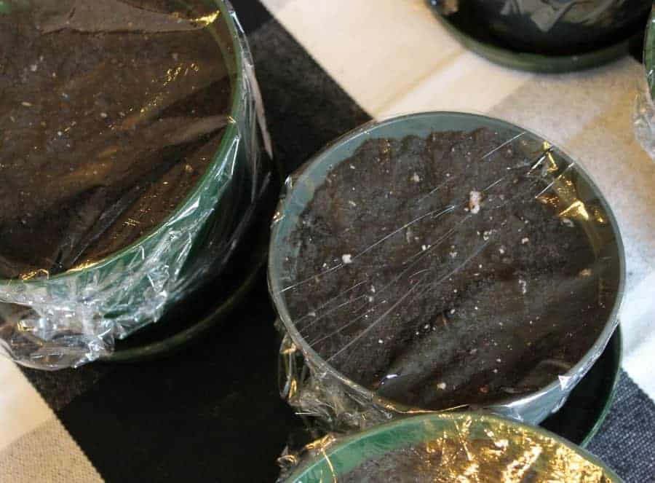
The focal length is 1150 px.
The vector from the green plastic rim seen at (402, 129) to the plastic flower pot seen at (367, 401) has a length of 12.8 cm.
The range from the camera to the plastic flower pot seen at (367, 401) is 45.1 cm.
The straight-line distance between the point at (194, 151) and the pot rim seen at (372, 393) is 13.3 cm.
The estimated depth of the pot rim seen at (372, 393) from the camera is 44.8 cm.
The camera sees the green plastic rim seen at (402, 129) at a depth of 51.1 cm.
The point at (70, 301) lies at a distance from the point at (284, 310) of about 9.0 cm.
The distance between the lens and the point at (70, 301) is 48.0 cm.
